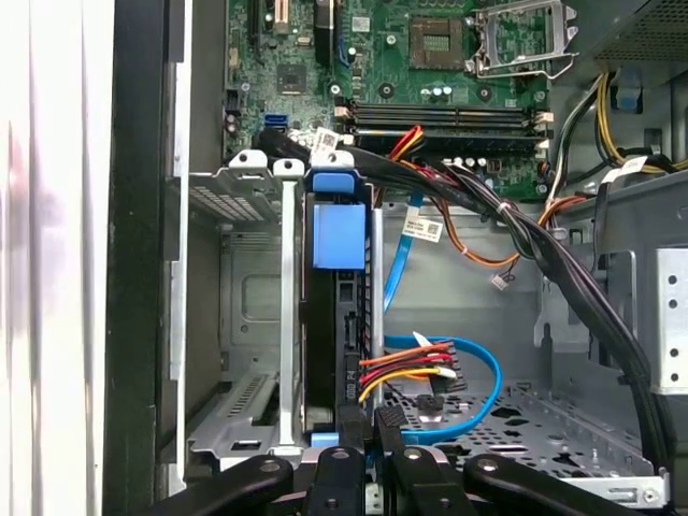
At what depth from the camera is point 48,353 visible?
32.1cm

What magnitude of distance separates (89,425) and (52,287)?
0.11 meters

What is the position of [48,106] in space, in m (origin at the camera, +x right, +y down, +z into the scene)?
(-0.227, -0.121, 0.327)

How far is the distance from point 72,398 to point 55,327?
0.06m

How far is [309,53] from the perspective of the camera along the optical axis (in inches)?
12.54

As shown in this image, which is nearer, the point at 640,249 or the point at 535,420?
the point at 640,249

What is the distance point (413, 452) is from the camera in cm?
12.0

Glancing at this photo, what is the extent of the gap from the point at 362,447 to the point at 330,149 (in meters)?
0.16

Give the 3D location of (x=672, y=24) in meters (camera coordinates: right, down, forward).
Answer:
(0.201, -0.145, 0.257)

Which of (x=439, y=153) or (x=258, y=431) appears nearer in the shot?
(x=258, y=431)

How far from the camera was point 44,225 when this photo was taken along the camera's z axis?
325mm

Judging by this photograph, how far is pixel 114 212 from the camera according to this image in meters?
0.15

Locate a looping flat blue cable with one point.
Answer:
(496,384)

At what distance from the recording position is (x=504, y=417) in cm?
27.3

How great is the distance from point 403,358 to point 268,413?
0.09m

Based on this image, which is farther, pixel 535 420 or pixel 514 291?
pixel 514 291

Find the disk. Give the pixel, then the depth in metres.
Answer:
(337,312), 0.177 metres

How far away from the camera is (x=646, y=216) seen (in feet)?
0.74

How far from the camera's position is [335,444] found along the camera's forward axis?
16.7cm
